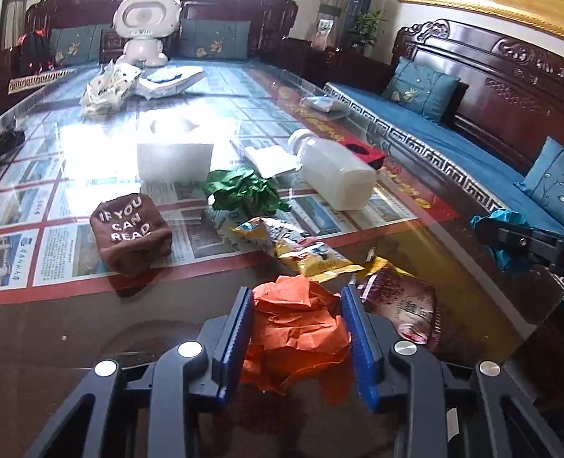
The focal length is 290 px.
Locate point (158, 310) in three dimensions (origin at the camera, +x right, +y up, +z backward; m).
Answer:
(-0.085, -0.056, -0.181)

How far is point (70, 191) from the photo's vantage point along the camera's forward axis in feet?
0.838

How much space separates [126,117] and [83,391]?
513 millimetres

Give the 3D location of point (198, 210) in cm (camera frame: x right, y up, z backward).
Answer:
(-8.1, 1.7, -27.5)

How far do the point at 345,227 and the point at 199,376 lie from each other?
0.248 meters

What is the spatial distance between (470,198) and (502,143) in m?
1.104

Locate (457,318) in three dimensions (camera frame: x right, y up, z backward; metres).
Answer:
(0.159, -0.083, -0.221)

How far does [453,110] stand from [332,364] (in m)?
1.786

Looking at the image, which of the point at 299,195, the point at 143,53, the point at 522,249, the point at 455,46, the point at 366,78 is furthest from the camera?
the point at 366,78

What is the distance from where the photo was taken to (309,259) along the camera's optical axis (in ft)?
0.589

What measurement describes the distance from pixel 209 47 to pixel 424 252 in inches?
82.76

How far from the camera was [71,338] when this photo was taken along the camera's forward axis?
0.144 meters

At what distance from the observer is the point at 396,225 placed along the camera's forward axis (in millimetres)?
321

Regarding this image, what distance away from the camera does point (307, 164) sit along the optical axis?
342 mm

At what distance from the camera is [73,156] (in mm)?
313

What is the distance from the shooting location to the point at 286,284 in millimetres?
127

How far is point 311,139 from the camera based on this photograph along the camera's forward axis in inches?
13.64

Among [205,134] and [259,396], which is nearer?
[259,396]

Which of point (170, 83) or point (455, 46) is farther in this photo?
point (455, 46)

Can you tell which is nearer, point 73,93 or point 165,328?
point 165,328

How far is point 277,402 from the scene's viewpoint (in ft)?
0.486

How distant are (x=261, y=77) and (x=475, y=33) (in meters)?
1.351

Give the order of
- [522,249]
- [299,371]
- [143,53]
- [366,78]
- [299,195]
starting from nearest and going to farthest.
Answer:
[299,371] < [522,249] < [299,195] < [143,53] < [366,78]
